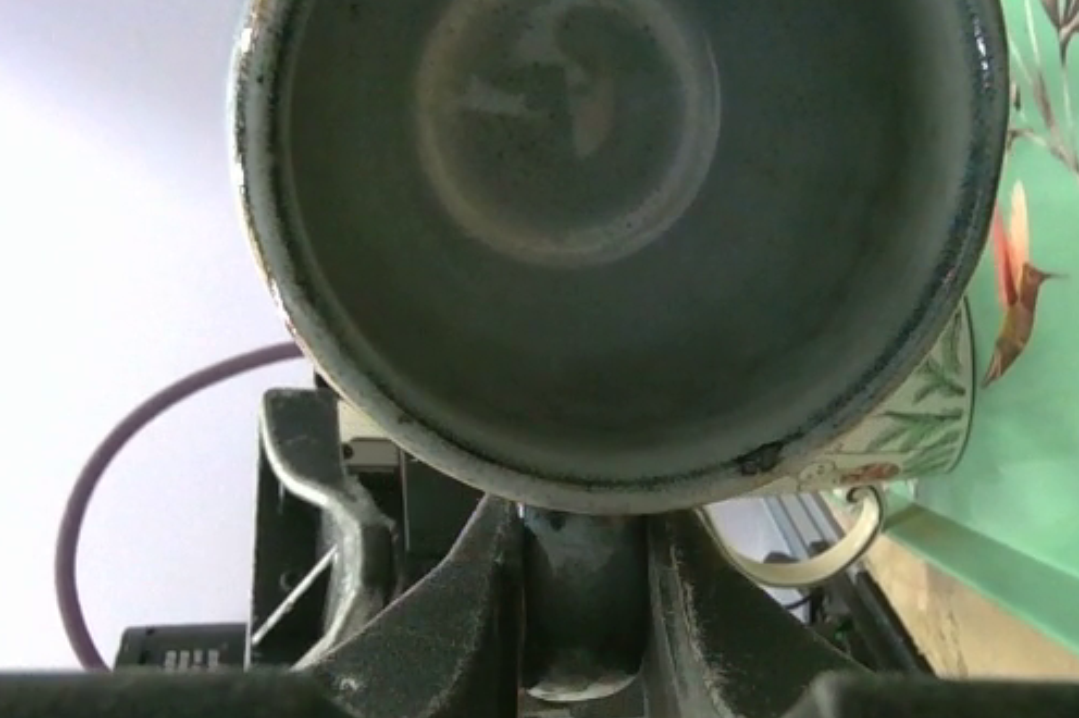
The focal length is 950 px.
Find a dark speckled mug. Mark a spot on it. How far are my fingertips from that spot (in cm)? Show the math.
Where the fingertips would meet: at (588, 501), depth: about 15.0 cm
Dark speckled mug: at (623, 90), depth: about 11.9 cm
Ahead = object depth - fingertip depth = 11.9 - 15.0 = -3.1 cm
Right of the fingertips: about 0.5 cm
Down from the fingertips: about -5.5 cm
Total distance = sqrt(ahead^2 + right^2 + down^2) = sqrt((-3.1)^2 + 0.5^2 + (-5.5)^2) = 6.3 cm
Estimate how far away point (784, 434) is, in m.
0.111
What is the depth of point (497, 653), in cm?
8.2
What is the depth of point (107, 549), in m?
0.757
